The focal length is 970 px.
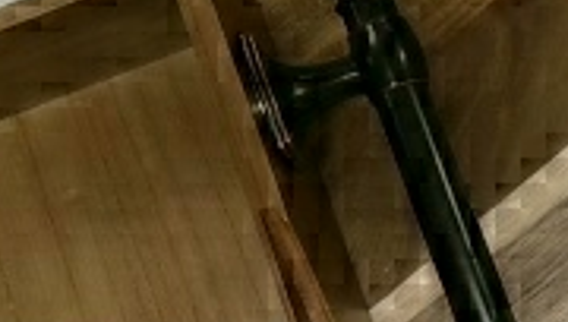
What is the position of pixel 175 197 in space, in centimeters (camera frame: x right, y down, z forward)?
(-4.7, 1.6, 43.9)

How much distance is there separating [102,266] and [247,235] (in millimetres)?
66

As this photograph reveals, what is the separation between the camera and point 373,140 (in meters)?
0.434

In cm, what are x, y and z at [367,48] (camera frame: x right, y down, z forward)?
(3.2, -4.3, 37.7)

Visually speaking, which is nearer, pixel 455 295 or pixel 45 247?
pixel 455 295

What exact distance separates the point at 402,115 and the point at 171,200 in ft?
0.395

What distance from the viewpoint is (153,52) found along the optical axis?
437 millimetres

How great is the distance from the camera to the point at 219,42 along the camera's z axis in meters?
0.351

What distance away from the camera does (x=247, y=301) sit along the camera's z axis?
424 millimetres

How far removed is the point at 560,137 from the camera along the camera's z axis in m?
0.418

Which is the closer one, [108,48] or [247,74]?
[247,74]

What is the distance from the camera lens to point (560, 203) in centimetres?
41.5

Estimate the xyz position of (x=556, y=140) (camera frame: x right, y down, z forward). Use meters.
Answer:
(0.120, -0.009, 0.418)

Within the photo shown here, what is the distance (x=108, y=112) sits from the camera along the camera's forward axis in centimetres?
45.1

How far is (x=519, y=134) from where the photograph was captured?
1.386 feet

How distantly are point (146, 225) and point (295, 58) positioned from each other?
0.098 metres

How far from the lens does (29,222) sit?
0.454 m

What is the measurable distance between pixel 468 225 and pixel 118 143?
0.169 meters

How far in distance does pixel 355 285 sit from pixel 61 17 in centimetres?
15.8

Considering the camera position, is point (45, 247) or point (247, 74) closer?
point (247, 74)

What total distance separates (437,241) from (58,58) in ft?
0.576
